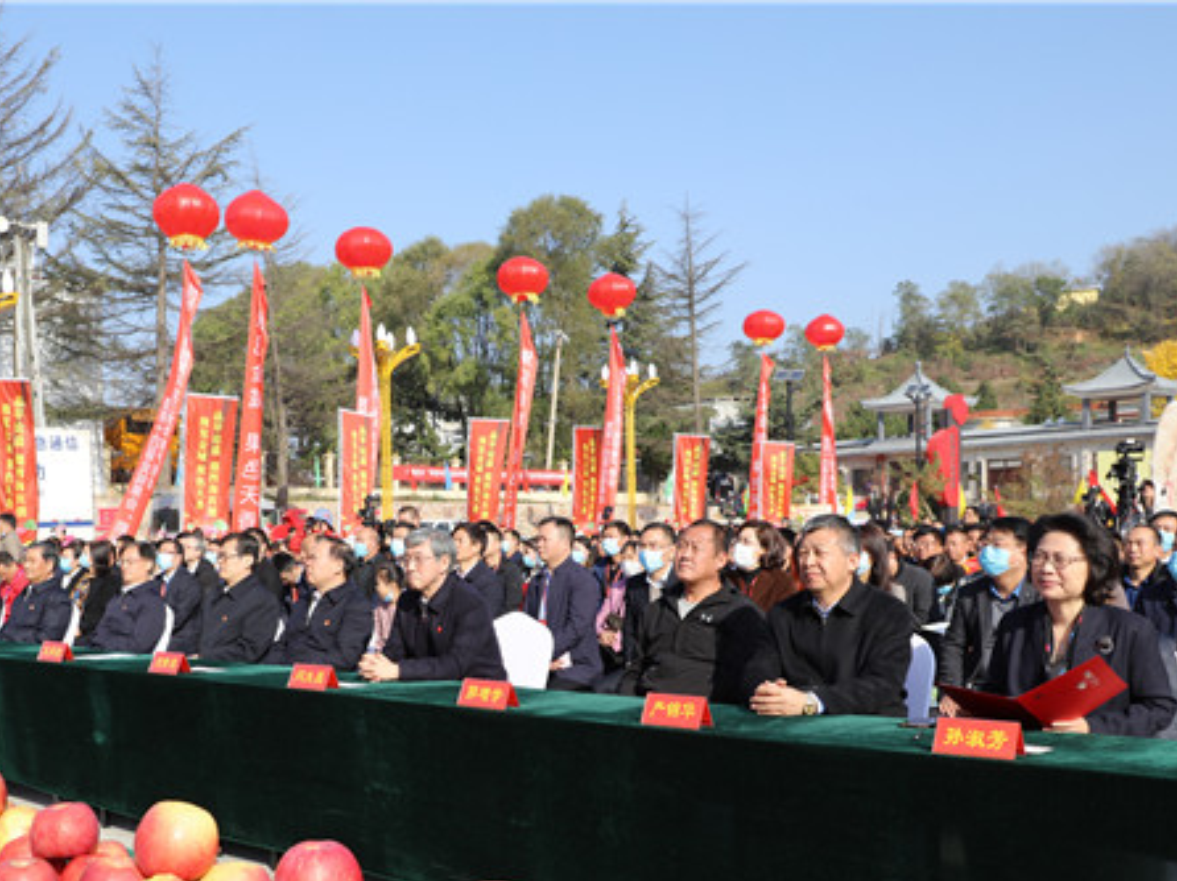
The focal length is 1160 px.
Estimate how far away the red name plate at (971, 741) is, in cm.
299.3
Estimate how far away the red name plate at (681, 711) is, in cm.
360.4
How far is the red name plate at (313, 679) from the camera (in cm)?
471.5
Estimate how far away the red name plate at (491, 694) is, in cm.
418.4
